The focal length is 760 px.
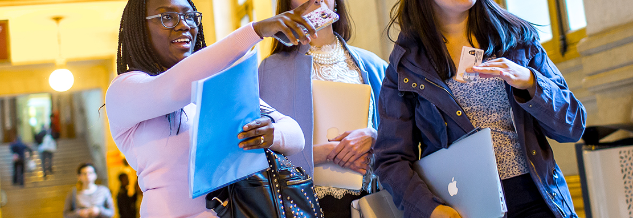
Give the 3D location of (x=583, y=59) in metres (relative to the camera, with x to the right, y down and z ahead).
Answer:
(1.54, -0.29, 4.42)

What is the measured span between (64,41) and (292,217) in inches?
891

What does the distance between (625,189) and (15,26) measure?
20.2m

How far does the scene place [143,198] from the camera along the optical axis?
200 cm

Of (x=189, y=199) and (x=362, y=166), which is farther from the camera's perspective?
(x=362, y=166)

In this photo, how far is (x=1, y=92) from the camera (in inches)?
1023

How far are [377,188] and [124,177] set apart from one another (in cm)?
802

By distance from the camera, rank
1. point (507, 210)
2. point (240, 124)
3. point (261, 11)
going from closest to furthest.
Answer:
point (240, 124)
point (507, 210)
point (261, 11)

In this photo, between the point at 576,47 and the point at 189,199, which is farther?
the point at 576,47

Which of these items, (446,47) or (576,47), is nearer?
(446,47)

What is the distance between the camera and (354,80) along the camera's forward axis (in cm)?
280

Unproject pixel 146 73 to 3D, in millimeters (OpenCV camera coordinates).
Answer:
(-423, -87, 1896)

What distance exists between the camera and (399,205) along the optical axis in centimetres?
230

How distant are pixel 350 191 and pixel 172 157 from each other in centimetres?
87

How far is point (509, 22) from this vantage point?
91.8 inches

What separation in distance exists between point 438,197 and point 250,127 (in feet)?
2.20

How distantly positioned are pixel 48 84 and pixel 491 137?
26.0 m

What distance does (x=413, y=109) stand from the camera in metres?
2.39

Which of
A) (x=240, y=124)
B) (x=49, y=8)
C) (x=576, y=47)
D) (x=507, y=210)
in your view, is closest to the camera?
(x=240, y=124)

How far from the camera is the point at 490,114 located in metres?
2.26

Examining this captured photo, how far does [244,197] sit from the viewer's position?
1.84 m

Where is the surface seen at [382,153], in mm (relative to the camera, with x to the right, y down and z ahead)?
(206, 140, 2380)

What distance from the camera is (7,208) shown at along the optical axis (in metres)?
20.7
